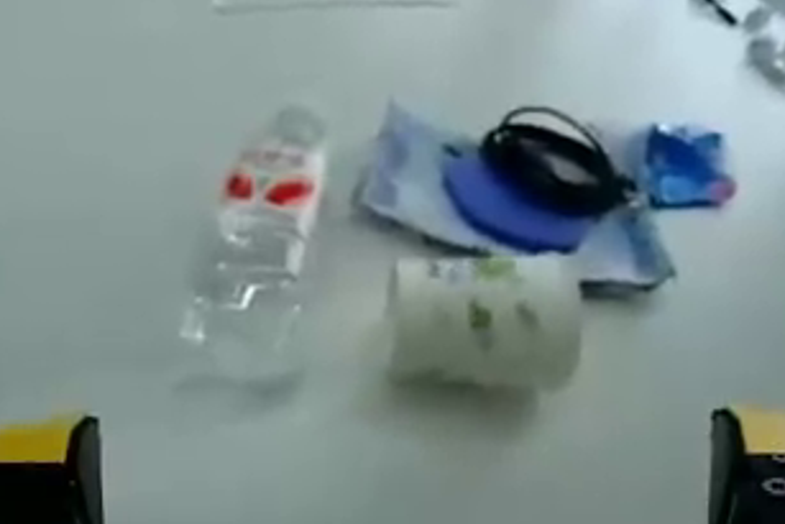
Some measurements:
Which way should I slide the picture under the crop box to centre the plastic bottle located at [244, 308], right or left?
right

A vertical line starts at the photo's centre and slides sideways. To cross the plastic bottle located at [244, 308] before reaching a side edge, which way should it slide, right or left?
left

